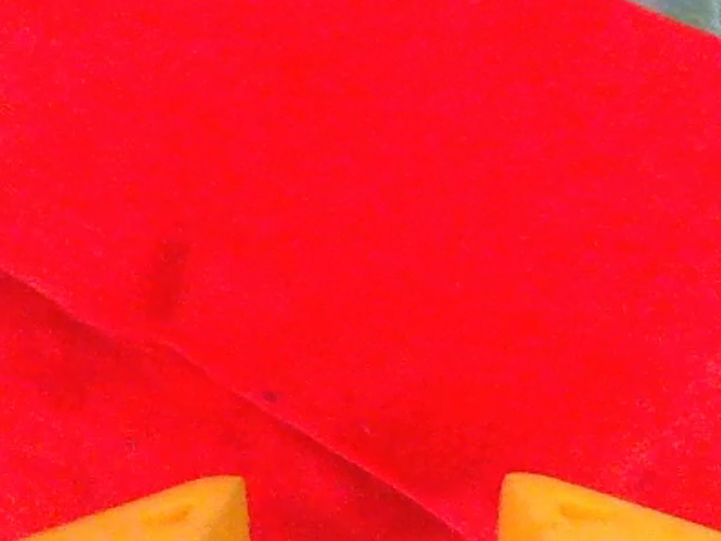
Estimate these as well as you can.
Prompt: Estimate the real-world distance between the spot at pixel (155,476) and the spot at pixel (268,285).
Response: That's roughly 3.7 cm.

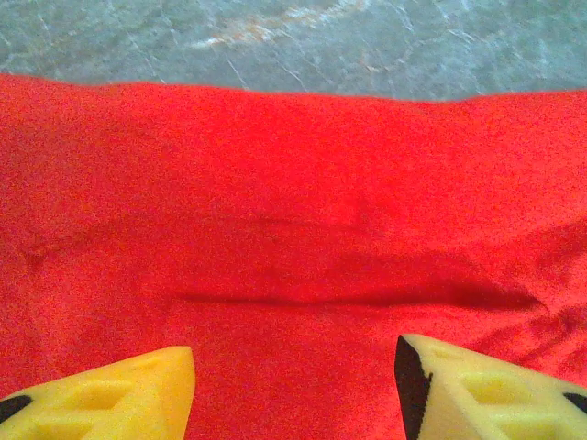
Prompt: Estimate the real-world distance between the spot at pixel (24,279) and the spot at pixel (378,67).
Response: That's roughly 16.5 cm.

